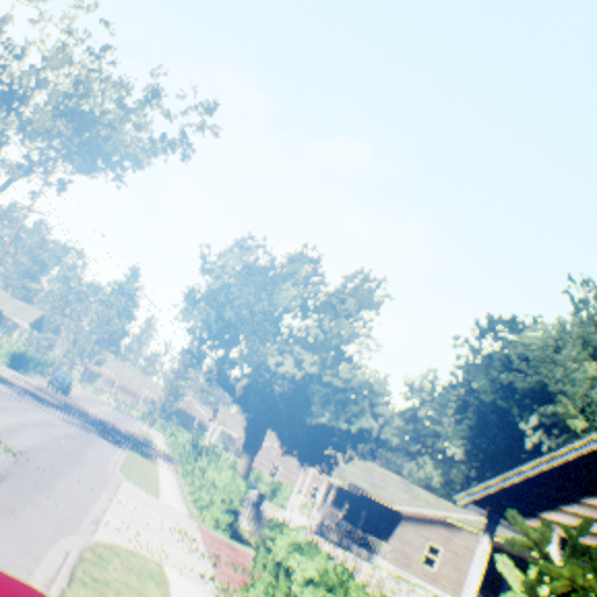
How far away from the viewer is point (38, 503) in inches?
589

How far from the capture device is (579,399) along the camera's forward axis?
5777cm

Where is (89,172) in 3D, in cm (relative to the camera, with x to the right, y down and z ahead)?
(-1413, -846, 4179)

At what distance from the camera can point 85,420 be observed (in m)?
45.3

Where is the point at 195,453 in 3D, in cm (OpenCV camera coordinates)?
(-631, 857, 3900)

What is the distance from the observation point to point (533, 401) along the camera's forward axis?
61952mm

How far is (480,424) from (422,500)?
21.2 metres

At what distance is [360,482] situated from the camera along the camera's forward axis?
50.5m

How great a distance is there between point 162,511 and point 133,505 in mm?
2251

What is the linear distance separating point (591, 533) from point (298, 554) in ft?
18.2

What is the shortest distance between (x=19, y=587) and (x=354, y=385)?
94.1 ft

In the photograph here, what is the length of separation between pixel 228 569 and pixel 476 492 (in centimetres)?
758

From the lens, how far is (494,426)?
72.1 m

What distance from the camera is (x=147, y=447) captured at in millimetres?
51042

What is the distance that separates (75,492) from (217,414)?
6346cm

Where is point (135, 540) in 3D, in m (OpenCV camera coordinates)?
(-4.19, 5.82, 16.83)

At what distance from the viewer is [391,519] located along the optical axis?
51862mm

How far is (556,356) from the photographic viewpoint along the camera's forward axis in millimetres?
61085
